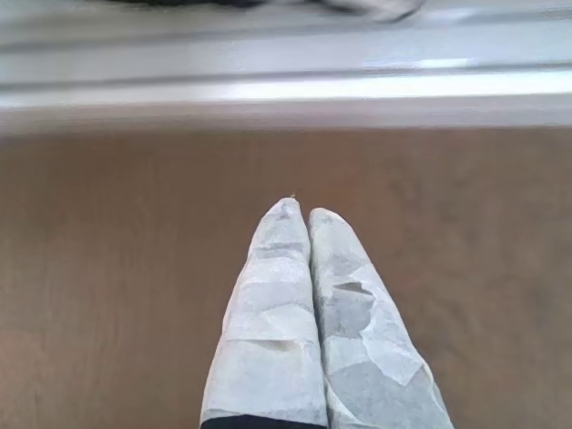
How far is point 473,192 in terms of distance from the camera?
0.54 m

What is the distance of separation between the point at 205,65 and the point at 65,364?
34.8cm

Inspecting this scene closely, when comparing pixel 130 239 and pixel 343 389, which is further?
pixel 130 239

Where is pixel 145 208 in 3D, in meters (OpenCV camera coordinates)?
(-0.148, -0.006, 0.613)

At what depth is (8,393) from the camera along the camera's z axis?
628 mm

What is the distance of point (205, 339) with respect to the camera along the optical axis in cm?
58.3

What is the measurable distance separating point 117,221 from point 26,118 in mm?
142

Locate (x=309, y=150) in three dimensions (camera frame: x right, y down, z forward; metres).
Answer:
(0.021, -0.060, 0.575)

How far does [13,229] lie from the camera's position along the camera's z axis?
652 mm

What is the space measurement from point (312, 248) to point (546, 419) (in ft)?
1.58

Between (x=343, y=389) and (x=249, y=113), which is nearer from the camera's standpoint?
(x=343, y=389)

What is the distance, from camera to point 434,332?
21.03 inches

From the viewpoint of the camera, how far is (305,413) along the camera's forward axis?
0.07 metres

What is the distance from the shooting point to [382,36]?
1.653 ft

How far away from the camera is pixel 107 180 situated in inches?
24.71

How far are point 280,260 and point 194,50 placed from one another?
475mm

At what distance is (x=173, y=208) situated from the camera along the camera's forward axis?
60.5 cm

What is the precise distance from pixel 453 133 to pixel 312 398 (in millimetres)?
500

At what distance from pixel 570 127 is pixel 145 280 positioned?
421 millimetres

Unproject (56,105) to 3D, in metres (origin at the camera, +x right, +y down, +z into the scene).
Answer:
(-0.224, -0.106, 0.573)
